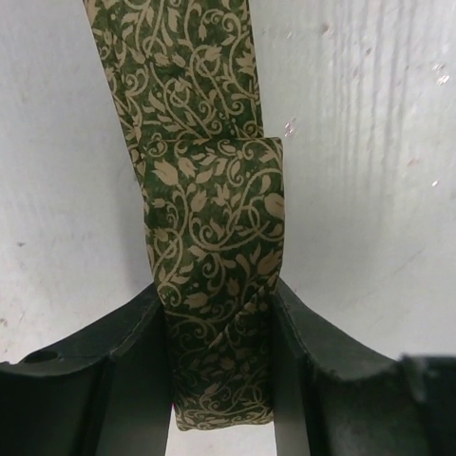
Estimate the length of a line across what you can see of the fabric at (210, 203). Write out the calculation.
True size ≈ 3.6 cm
Endpoints: (144, 218), (282, 188)
Apparent size = √((282 − 144)² + (218 − 188)²) = 141 px
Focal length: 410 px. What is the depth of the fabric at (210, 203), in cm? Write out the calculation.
Distance = focal length × true size / apparent size = 410 × 3.6 / 141 = 10.5 cm
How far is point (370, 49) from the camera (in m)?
0.116
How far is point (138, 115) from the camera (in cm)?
11.0
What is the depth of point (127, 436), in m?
0.074
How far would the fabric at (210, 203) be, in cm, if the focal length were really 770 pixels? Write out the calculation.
Distance = focal length × true size / apparent size = 770 × 3.6 / 141 = 19.7 cm
